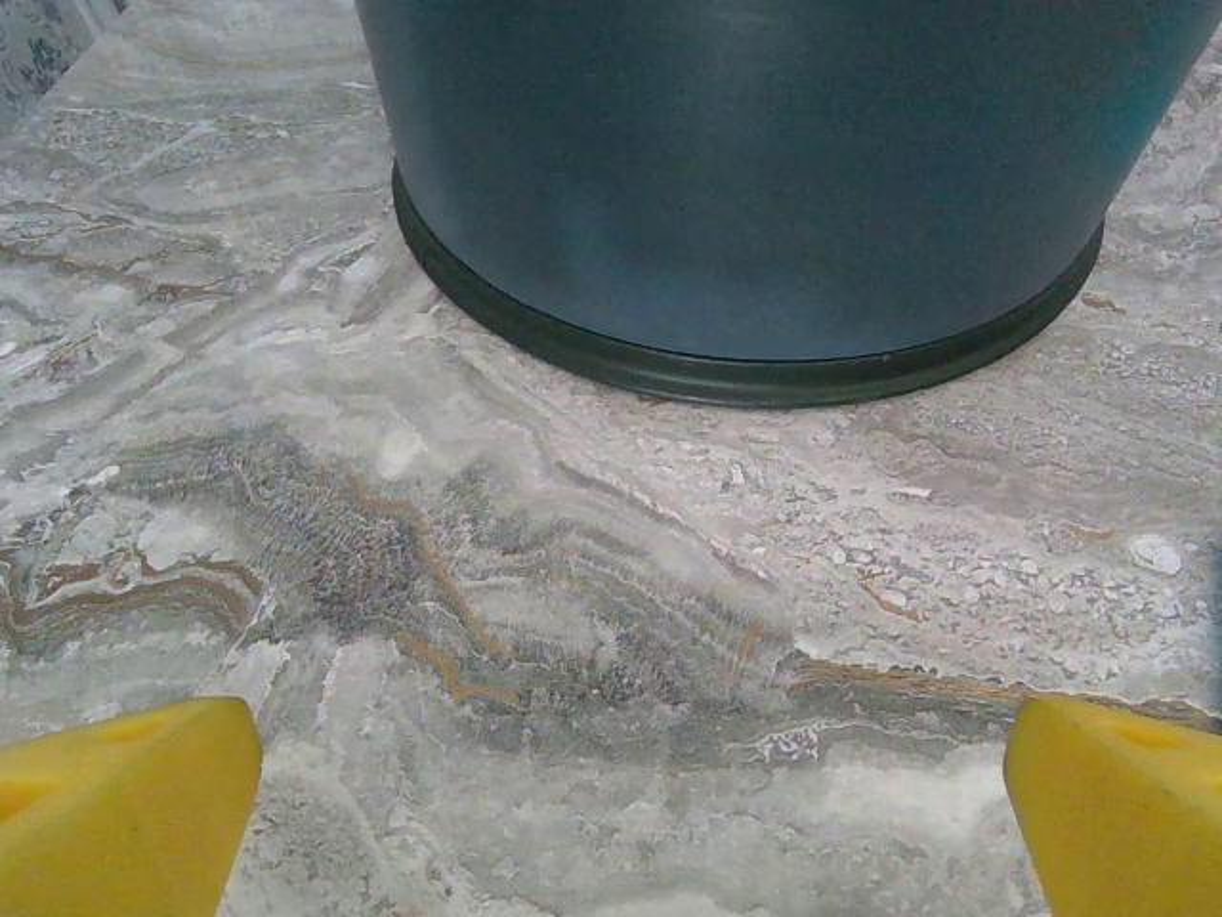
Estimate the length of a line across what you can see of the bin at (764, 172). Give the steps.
Real span ≈ 19.8 cm
Edges: (394, 204), (1110, 204)
Apparent span = 1110 - 394 = 716 px
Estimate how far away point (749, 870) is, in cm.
13.2
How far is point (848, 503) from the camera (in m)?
0.175
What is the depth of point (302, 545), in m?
0.172
